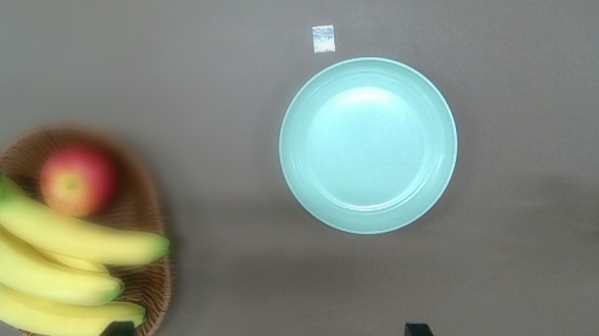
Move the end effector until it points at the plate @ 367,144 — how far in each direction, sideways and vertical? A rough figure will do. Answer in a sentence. Move 0.09 metres to the right and 0.05 metres up to align with the plate @ 367,144.
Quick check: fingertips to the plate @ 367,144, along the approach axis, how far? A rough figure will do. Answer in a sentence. That'd be 0.36 metres.
